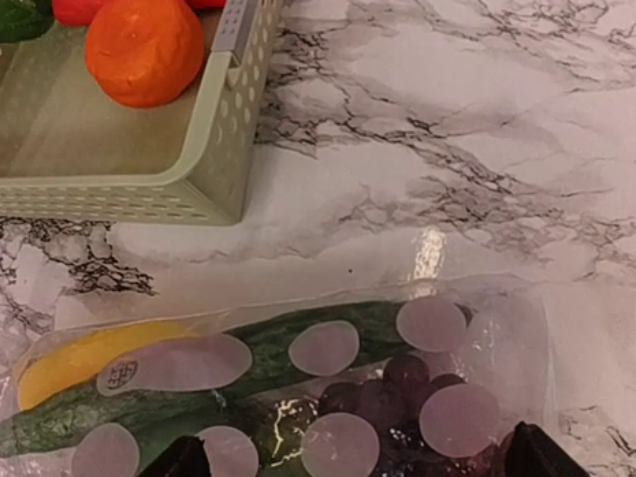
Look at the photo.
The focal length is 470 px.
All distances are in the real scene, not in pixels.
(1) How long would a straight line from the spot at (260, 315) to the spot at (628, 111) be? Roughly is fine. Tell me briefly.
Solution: Somewhere around 243 mm.
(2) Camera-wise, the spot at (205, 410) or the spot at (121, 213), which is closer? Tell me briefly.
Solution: The spot at (205, 410) is nearer.
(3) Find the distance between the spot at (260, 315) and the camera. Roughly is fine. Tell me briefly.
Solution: Depth: 242 mm.
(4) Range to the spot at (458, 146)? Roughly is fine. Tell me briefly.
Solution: It's about 247 mm away.
